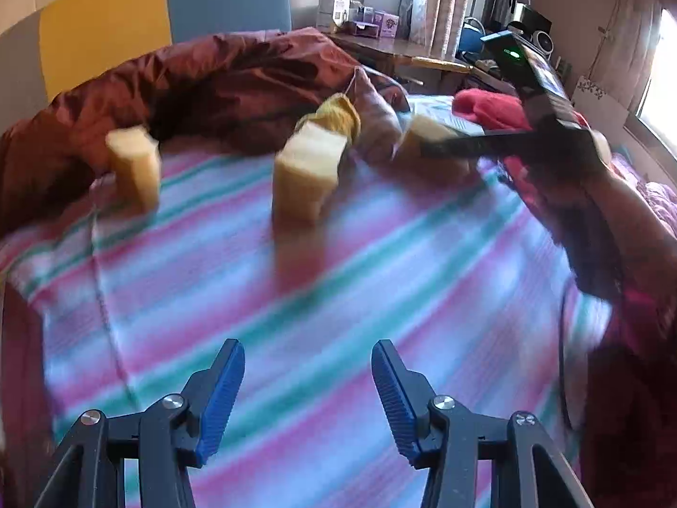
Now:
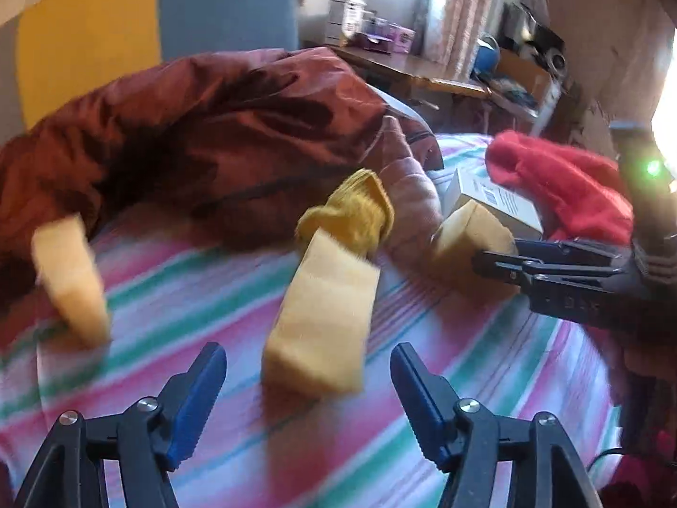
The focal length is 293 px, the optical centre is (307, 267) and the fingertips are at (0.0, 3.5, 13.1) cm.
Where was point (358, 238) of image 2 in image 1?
[334, 129]
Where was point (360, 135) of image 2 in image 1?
[340, 86]
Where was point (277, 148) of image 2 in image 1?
[280, 91]
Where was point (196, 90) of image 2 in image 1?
[221, 56]
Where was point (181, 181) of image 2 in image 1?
[212, 112]
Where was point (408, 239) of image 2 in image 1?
[374, 143]
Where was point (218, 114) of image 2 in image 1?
[238, 70]
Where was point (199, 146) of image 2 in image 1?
[224, 90]
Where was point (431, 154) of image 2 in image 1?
[396, 97]
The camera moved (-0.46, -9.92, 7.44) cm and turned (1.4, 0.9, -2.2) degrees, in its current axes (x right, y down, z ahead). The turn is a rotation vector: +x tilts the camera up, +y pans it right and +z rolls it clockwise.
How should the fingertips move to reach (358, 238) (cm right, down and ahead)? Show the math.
In image 1: (334, 129)
Lens distortion: too large to triangulate
Depth ≈ 17.3 cm
Right of the camera = (x - centre x) × depth / focal length = (358 - 307) × 17.3 / 293 = 3.0 cm
Down from the camera = (y - centre y) × depth / focal length = (238 - 267) × 17.3 / 293 = -1.7 cm
From the fingertips = (right, down, depth) - fingertips = (3.0, -1.7, 17.3) - (0.0, 3.5, 13.1) = (3.0, -5.2, 4.2) cm
Would the fingertips close on that exact spot? no
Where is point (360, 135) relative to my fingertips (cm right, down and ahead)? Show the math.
In image 1: (340, 86)
Lens distortion: too large to triangulate
Depth ≈ 25.7 cm
Right of the camera ≈ 5.1 cm
Down from the camera ≈ -12.7 cm
From the fingertips = (right, down, depth) - fingertips = (5.1, -12.7, 25.7) - (0.0, 3.5, 13.1) = (5.1, -16.2, 12.6) cm
Would the fingertips close on that exact spot? no
